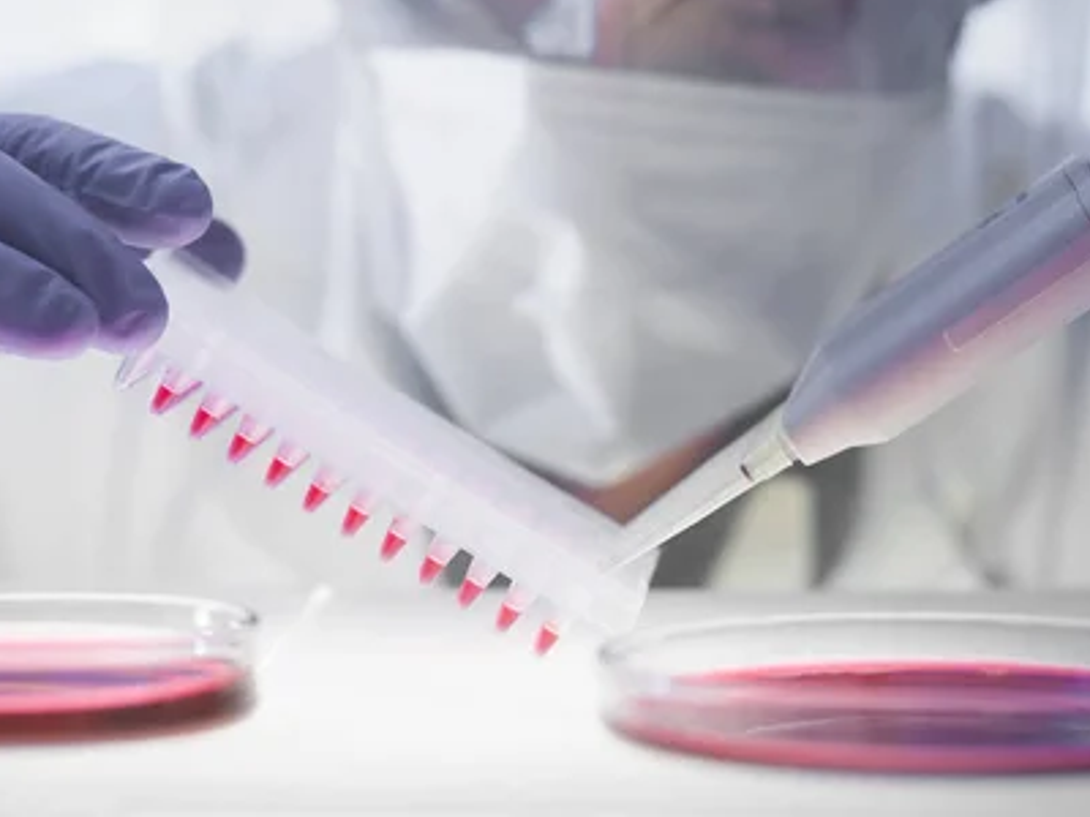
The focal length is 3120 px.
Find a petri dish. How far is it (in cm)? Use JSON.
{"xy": [944, 695], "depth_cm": 52.6}
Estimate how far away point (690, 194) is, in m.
0.737
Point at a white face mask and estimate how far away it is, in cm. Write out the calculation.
Position in the image: (617, 241)
Edges: (371, 257), (895, 219)
Size in pixels = √((895 − 371)² + (257 − 219)²) = 525 px
Actual size ≈ 12.4 cm
Depth = focal length × actual size / size in pixels = 3120 × 12.4 / 525 = 73.7 cm
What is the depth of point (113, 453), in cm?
74.9
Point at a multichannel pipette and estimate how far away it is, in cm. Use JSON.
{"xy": [960, 314], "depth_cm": 51.5}
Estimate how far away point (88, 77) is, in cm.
73.7
